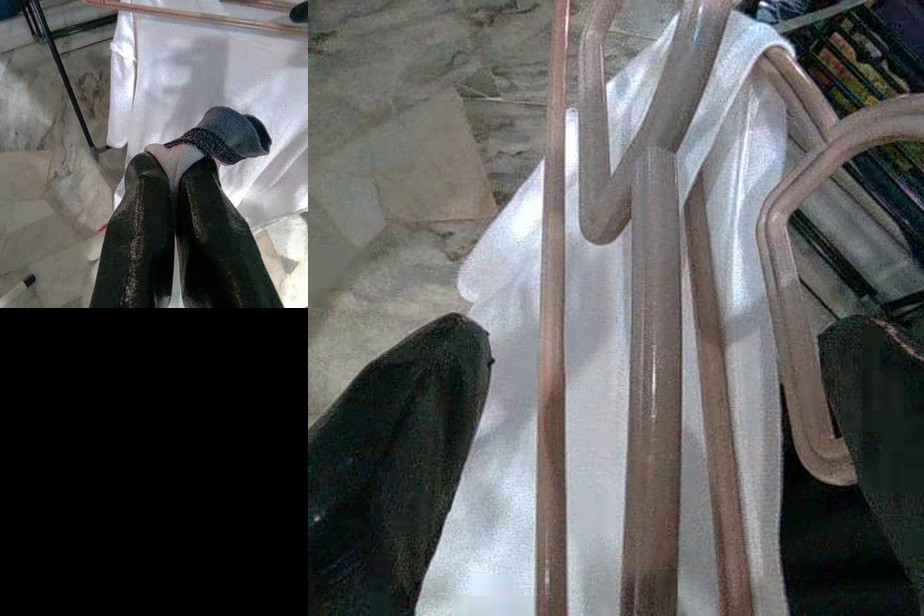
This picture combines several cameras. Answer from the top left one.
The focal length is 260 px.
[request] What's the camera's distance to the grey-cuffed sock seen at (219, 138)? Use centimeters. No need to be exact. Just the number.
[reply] 8
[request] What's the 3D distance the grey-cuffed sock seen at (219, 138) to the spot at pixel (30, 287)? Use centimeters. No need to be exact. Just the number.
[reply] 85
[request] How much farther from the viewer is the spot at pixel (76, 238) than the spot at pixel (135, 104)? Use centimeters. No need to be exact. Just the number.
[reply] 30
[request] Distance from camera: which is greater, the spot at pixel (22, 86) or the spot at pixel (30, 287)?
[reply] spot at pixel (22, 86)
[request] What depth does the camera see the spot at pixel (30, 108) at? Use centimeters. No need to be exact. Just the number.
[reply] 106
